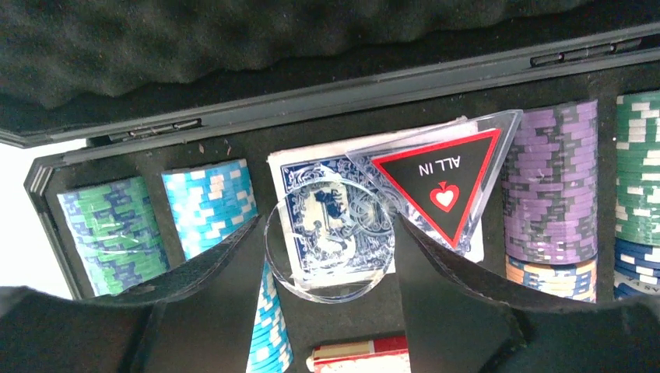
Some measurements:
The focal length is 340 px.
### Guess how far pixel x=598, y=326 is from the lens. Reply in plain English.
The depth at pixel x=598, y=326 is 4.0 cm.

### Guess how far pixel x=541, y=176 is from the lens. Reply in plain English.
The depth at pixel x=541, y=176 is 13.8 cm.

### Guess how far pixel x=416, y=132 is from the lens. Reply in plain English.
The depth at pixel x=416, y=132 is 14.3 cm.

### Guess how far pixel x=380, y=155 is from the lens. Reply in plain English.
The depth at pixel x=380, y=155 is 14.1 cm.

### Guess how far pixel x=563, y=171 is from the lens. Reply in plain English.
The depth at pixel x=563, y=171 is 13.5 cm.

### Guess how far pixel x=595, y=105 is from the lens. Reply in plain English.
The depth at pixel x=595, y=105 is 13.2 cm.

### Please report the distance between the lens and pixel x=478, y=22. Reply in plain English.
Judging by eye, pixel x=478, y=22 is 13.8 cm from the camera.

